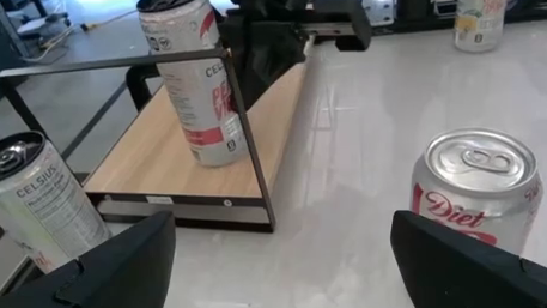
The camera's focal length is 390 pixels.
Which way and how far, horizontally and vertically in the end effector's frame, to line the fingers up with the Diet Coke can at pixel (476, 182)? Right 4.4 inches / down 1.0 inches
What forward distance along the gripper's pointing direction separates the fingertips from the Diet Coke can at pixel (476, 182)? Approx. 3.7 inches
